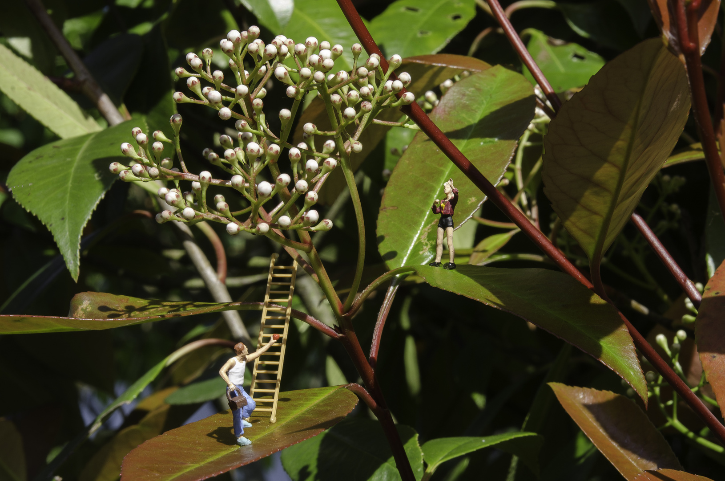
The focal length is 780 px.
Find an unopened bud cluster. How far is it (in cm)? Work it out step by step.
Location: (258, 135)
Edge pixels: (158, 191), (399, 56)
Apparent size = sqrt((399 - 158)^2 + (191 - 56)^2) = 276 px
Actual size ≈ 5.3 cm
Depth = focal length * actual size / apparent size = 780 * 5.3 / 276 = 15.0 cm
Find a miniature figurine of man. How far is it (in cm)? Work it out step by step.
Location: (238, 380)
Edge pixels: (238, 442), (245, 345)
Apparent size = sqrt((245 - 238)^2 + (442 - 345)^2) = 97 px
Actual size ≈ 1.9 cm
Depth = focal length * actual size / apparent size = 780 * 1.9 / 97 = 15.3 cm
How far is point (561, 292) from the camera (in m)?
0.148
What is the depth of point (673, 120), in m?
0.133
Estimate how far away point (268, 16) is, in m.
0.228
